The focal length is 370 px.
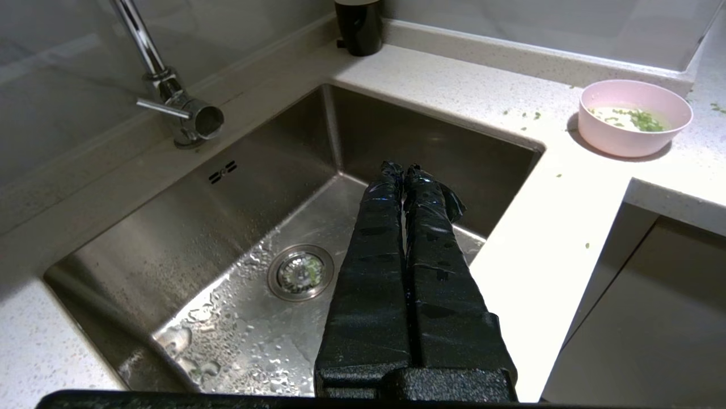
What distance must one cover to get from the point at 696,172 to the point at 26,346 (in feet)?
2.458

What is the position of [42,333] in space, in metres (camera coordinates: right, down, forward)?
(-0.325, 0.123, 0.366)

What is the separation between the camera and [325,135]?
0.712 m

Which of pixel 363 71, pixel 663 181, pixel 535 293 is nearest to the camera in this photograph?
pixel 535 293

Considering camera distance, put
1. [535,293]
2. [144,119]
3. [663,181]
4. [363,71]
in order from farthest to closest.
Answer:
[363,71]
[144,119]
[663,181]
[535,293]

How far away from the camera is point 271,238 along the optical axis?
2.302 feet

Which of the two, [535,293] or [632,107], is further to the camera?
[632,107]

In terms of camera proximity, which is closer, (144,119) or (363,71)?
(144,119)

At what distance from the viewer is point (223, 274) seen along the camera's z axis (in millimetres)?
651

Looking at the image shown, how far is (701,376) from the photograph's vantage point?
564 millimetres

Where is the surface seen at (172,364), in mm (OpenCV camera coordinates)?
(-292, 231, 551)

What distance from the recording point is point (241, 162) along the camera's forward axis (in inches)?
22.97

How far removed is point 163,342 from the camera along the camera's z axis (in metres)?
0.580

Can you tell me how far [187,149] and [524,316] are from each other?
1.644 ft

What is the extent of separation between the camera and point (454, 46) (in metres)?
0.647

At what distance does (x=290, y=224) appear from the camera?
717 millimetres

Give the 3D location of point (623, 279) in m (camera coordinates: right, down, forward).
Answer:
(0.374, 0.100, 0.532)

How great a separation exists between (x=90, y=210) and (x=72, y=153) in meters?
0.088

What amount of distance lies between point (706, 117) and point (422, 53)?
438 mm

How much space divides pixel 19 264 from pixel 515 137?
0.643 metres

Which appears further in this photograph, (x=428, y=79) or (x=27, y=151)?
(x=428, y=79)

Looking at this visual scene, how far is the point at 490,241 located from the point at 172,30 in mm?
535

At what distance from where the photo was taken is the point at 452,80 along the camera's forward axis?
0.620 meters
